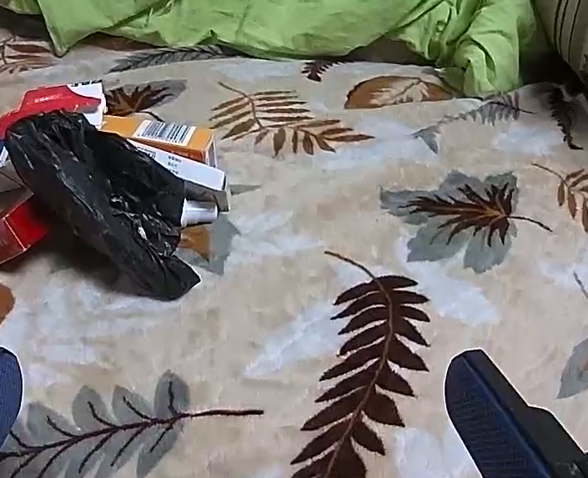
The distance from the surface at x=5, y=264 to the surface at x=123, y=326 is 10 centimeters.
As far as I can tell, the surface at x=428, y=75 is 68 centimeters from the camera.
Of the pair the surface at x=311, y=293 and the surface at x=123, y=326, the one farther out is the surface at x=311, y=293.
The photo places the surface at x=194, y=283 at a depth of 29 centimeters.
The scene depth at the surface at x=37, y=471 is 19 centimeters.
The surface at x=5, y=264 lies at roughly 29 centimeters from the camera.
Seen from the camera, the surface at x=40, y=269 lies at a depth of 29 centimeters.
